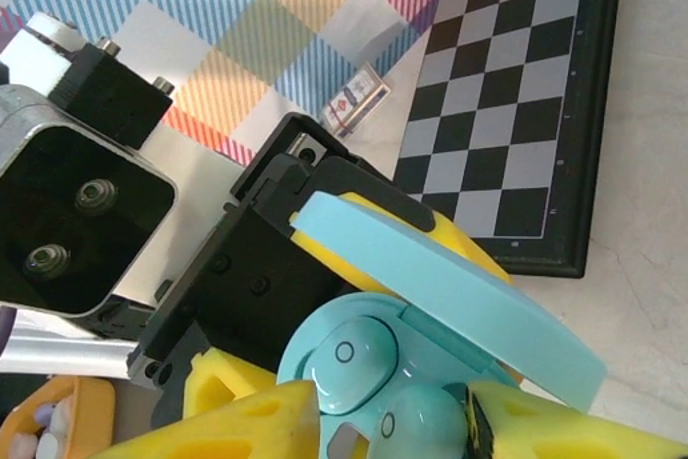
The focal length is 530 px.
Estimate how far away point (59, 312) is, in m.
0.123
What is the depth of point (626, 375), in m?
0.347
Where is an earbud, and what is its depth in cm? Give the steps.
Pixel: (419, 440)
Edge pixels: (371, 437), (461, 458)
Apparent size = √((461 - 371)² + (458 - 437)²) = 92 px
True size ≈ 1.5 cm
Depth = focal length × true size / apparent size = 530 × 1.5 / 92 = 8.6 cm
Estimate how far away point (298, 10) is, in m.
0.609
